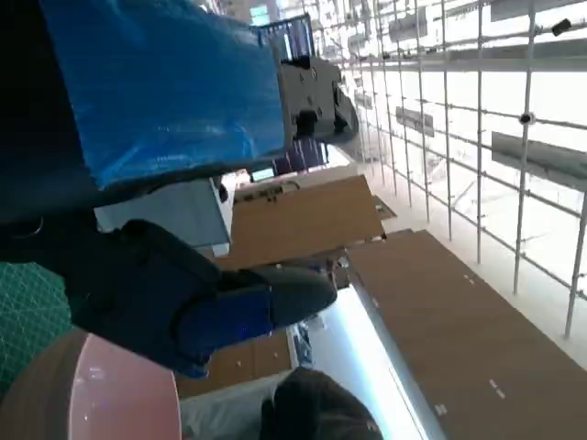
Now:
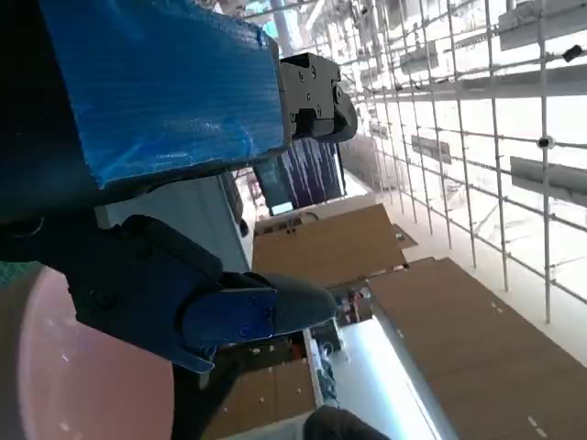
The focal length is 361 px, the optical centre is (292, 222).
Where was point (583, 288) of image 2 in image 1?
[550, 262]
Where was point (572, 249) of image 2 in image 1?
[543, 225]
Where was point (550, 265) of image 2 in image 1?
[521, 239]
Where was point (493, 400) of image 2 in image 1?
[460, 364]
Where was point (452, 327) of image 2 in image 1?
[425, 297]
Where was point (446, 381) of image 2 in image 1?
[416, 347]
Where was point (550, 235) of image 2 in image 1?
[524, 210]
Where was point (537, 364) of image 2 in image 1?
[501, 332]
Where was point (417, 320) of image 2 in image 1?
[393, 289]
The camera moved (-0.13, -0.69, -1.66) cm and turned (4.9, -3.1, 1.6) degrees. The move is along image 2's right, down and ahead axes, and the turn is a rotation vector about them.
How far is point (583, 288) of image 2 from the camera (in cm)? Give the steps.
Same point in image 1: (550, 262)
Lens distortion: small
With the camera's turn undone = (550, 262) rotated by (-4.9, 3.1, -1.6) degrees = (586, 288)
Shift in x = 586 - 583 = 3 px, too small to triangulate
Estimated depth: about 255.3 cm
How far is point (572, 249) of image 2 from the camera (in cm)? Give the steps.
Same point in image 1: (543, 225)
Lens distortion: small
With the camera's turn undone = (543, 225) rotated by (-4.9, 3.1, -1.6) degrees = (575, 249)
Shift in x = 575 - 572 = 3 px, too small to triangulate
Estimated depth: about 260.0 cm
